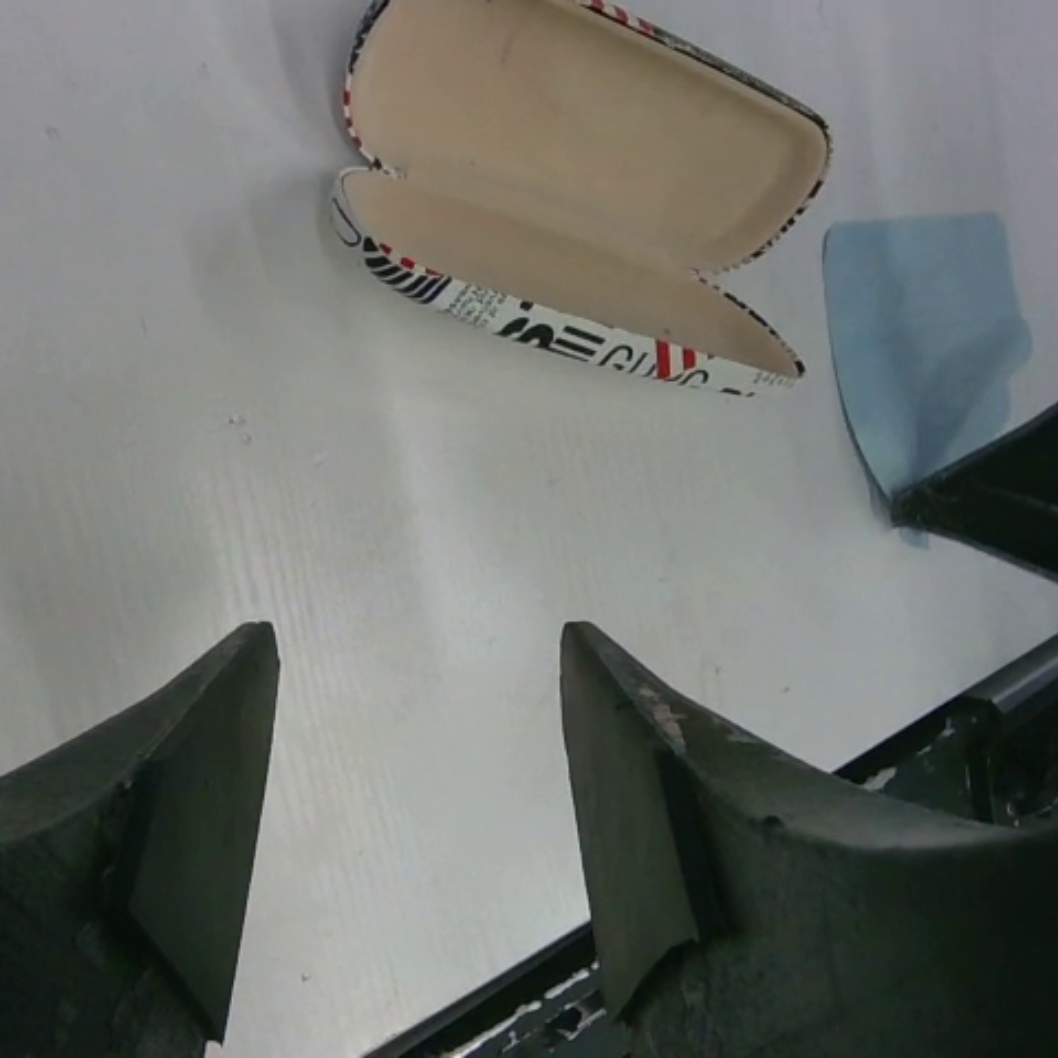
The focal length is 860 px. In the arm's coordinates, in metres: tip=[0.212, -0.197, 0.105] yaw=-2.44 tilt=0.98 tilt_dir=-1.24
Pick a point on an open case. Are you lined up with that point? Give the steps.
Open case: at (580, 177)
Spot straight below the gripper: (250, 600)
Gap right in the image ≈ 0.102 m
Gap up in the image ≈ 0.128 m
Image right, in the arm's axes = (cos(yaw), sin(yaw)) = (cos(-2.44), sin(-2.44)) = (-0.764, -0.645)
Image up, in the arm's axes = (-sin(yaw), cos(yaw)) = (0.645, -0.764)
Move = gap right * image right + gap up * image up = 0.102 * (-0.764, -0.645) + 0.128 * (0.645, -0.764) = (0.005, -0.164) m
Goal = tip + move = (0.212, -0.197) + (0.005, -0.164) = (0.217, -0.361) m
Length of the move = sqrt(0.005^2 + (-0.164)^2) = 0.164 m
Lined up (within 0.02 m)? 0.164 >= 0.02, so no
